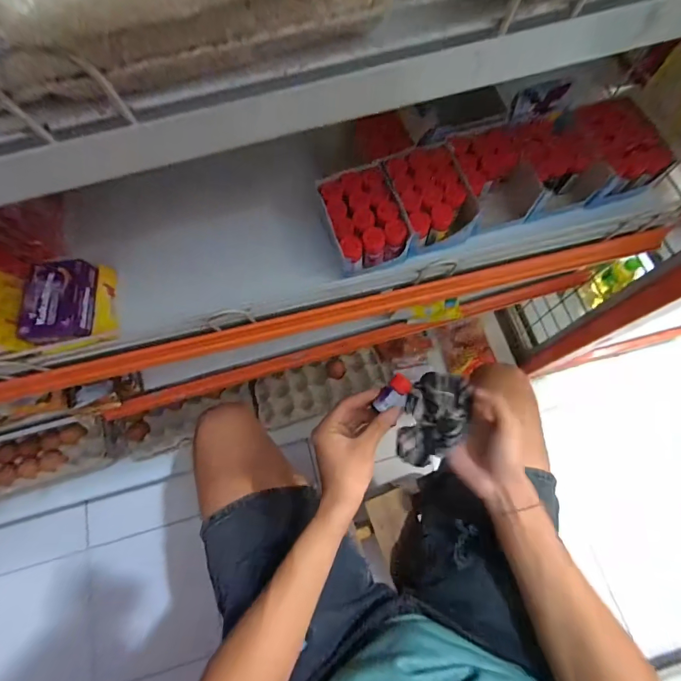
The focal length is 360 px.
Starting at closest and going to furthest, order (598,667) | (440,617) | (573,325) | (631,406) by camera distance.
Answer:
(598,667) < (440,617) < (573,325) < (631,406)

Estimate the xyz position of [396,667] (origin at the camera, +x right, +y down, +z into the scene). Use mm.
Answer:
(51, 295, 321)

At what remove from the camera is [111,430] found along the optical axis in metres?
0.81

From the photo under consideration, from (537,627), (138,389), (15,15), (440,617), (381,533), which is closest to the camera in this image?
(15,15)

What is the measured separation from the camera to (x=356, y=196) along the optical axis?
392 millimetres

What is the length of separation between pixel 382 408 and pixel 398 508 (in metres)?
0.21

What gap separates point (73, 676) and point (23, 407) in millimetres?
740

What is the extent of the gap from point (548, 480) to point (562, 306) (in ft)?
1.41

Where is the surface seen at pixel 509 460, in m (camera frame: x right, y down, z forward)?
(0.192, 0.136, 0.402)

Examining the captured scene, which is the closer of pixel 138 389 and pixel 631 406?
pixel 138 389

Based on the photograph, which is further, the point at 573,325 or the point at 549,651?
the point at 573,325

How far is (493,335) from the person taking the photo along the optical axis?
93.8cm

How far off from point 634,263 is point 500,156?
0.69m

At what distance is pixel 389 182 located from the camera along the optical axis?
0.39 metres

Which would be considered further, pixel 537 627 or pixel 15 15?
pixel 537 627

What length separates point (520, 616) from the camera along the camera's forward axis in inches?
15.07

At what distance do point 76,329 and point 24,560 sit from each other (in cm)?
113.3

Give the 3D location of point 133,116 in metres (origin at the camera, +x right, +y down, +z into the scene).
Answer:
(-0.102, -0.110, 0.175)

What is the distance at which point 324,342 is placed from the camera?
1.964 feet

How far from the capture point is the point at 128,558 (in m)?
0.89

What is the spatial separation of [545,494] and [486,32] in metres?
0.50

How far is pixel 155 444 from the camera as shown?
829 millimetres

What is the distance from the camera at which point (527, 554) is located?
371 millimetres
